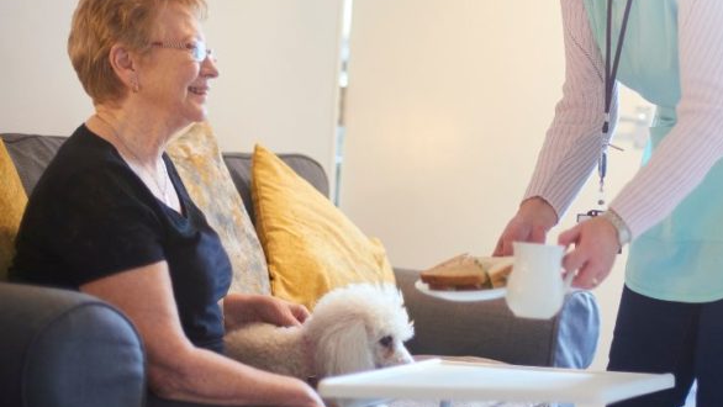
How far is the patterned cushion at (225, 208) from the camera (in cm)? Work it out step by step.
Edge pixels: (183, 129), (261, 294)
True size ≈ 35.4 cm
Size in pixels = √((261 − 183)² + (294 − 129)²) = 183 px
Focal length ≈ 1200 px
Distance from the camera = focal length × true size ÷ size in pixels = 1200 × 35.4 ÷ 183 = 232.1 cm
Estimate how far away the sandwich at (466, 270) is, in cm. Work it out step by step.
Edge pixels: (421, 272), (510, 272)
True size ≈ 10.1 cm
Size in pixels = 510 − 421 = 89 px
Distance from the camera = focal length × true size ÷ size in pixels = 1200 × 10.1 ÷ 89 = 136.2 cm
